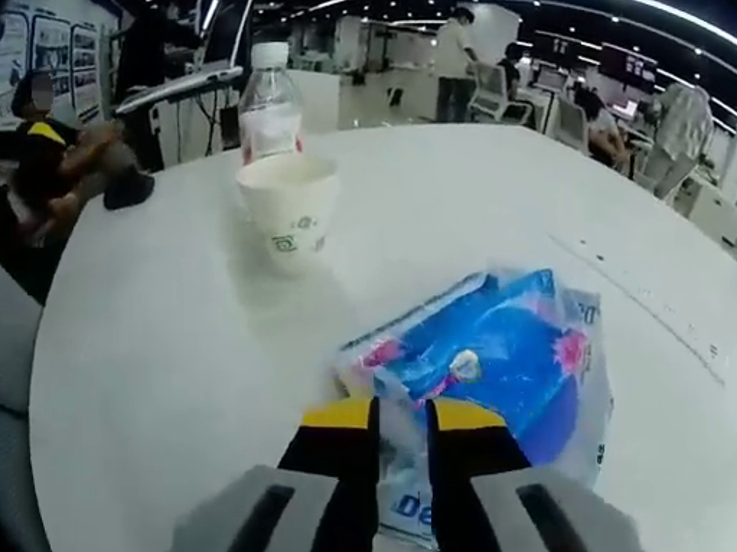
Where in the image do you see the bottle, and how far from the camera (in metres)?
(270,110), 0.216 metres

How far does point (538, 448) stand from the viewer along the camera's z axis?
0.411ft

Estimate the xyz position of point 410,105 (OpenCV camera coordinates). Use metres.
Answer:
(0.585, -2.607, 4.125)

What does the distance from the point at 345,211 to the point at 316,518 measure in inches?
11.86

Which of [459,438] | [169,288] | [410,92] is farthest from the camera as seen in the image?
[410,92]

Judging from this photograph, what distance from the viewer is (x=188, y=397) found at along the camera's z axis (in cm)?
15.7

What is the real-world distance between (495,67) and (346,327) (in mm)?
2963

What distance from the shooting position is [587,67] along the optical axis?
73.70 inches

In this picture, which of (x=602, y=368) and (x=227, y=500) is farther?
(x=602, y=368)

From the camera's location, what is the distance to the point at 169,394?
15.6 cm

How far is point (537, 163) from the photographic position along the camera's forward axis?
518mm

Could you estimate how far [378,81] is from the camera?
453.4 cm

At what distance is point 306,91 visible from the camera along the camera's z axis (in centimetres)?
163.7

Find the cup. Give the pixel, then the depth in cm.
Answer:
(293, 211), 19.9 cm

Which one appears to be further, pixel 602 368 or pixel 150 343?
pixel 150 343

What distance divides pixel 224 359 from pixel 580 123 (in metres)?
2.38

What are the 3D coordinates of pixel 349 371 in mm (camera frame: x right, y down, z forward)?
(-11, 53, 165)

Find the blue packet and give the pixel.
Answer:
[489, 365]

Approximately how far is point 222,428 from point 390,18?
20.301ft

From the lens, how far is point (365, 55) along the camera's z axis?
453.6 cm
